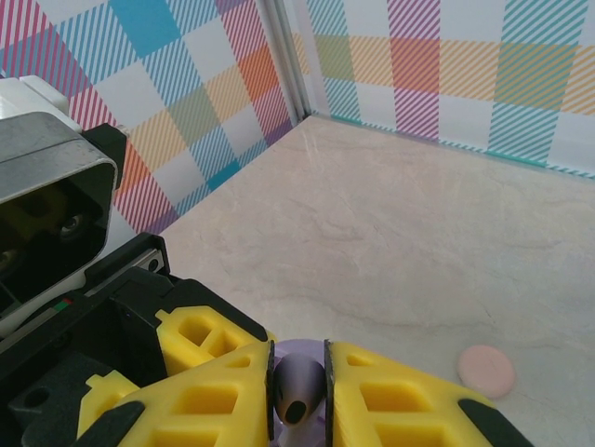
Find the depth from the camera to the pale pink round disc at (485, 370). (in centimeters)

The camera is 34.9 centimetres from the pale pink round disc at (485, 370).

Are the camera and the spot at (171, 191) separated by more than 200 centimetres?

no

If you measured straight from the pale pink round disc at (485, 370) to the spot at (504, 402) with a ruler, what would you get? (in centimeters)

3.2 centimetres

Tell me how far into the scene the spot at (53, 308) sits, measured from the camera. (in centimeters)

Its depth is about 12.1 centimetres.

